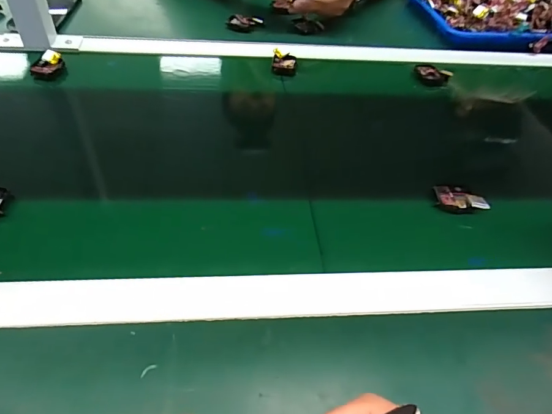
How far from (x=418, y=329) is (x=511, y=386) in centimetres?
7.8

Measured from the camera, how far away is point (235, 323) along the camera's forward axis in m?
0.32

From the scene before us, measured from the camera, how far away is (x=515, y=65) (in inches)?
28.51

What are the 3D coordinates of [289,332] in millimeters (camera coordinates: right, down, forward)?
(10, 105, 321)

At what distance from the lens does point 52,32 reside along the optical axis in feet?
1.81

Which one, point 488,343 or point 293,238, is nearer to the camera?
point 488,343

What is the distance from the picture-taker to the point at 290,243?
409mm

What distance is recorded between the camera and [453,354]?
32.0 cm

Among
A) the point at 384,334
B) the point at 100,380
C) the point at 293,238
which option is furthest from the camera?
the point at 293,238

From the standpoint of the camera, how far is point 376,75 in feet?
2.29

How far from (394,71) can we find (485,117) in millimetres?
663

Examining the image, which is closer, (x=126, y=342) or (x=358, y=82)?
(x=126, y=342)

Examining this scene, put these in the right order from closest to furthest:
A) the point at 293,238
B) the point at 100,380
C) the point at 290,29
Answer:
the point at 100,380, the point at 293,238, the point at 290,29

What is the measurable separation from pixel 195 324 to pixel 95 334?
8.0 cm

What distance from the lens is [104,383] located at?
0.909ft

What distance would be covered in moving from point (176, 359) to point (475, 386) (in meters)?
0.23

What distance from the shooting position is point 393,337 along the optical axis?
1.068 feet

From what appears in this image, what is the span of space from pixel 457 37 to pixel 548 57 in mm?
173

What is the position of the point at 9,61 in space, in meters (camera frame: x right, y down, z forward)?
(-0.492, -0.268, 0.669)

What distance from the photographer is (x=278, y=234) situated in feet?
1.43

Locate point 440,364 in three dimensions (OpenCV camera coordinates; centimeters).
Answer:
(12.9, 12.5, 31.2)

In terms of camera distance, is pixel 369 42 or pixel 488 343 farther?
pixel 369 42

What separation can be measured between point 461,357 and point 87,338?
0.30 metres
